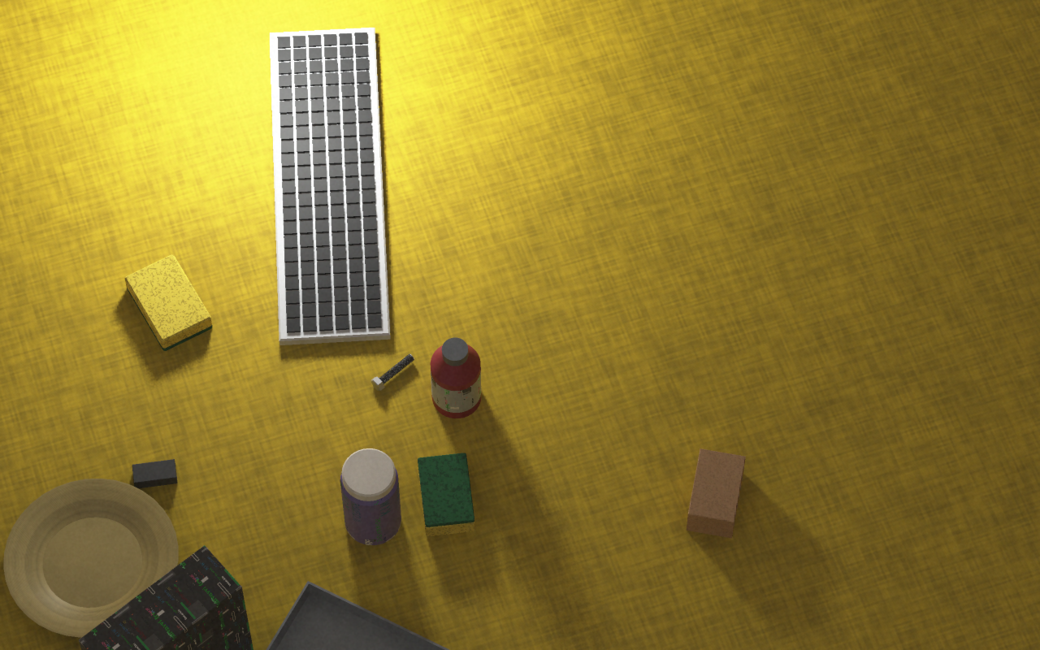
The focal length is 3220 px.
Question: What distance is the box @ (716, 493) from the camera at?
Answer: 3.64 meters

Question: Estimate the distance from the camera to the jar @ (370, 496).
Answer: 3.54 meters

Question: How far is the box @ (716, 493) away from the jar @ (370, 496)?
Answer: 0.40 meters

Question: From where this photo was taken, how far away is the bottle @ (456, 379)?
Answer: 3.66 meters

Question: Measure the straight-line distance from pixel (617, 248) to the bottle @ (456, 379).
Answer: 0.31 meters

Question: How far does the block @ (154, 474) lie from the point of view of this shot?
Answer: 3.68 meters

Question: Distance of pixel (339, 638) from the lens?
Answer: 3.60 meters

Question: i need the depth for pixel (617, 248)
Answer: 3.84 meters

